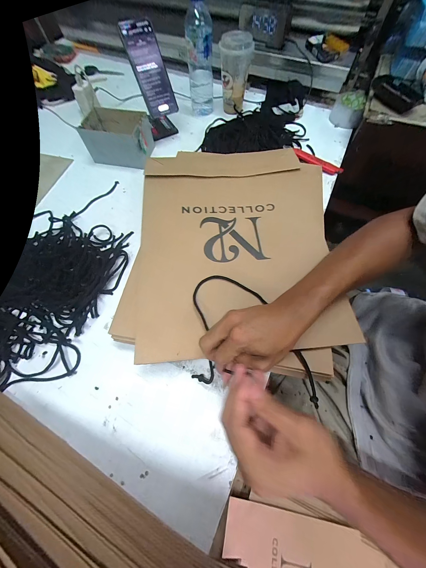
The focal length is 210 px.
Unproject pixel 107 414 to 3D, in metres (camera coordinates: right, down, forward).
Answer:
(-0.156, 0.193, 0.306)

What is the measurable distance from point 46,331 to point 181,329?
0.239 meters

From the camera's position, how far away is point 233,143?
0.546m

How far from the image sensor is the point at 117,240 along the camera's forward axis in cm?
43.7

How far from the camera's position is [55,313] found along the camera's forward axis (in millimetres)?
363

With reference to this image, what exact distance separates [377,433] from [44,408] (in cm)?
52.5

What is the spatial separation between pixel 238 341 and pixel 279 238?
0.232m

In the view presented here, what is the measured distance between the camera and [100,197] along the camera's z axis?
0.500 meters

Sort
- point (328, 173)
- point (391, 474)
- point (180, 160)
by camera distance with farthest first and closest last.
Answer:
point (328, 173)
point (180, 160)
point (391, 474)

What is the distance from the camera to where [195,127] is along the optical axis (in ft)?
1.979

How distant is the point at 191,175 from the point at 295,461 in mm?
467

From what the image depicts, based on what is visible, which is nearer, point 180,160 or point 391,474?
point 391,474

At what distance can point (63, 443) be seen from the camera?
0.290 meters

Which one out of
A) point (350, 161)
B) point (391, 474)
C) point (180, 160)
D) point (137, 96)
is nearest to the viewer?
point (391, 474)

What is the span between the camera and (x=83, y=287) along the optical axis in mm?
379

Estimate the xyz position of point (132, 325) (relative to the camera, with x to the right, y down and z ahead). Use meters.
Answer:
(-0.125, 0.065, 0.322)

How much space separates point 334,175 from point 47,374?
0.713 meters

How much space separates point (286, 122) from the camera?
0.591 m

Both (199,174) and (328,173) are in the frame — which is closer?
(199,174)

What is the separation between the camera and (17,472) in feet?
0.722

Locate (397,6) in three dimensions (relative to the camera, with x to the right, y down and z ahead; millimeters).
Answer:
(441, -663, 496)

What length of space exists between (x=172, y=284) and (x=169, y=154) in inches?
17.02

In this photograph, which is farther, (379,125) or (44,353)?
(379,125)
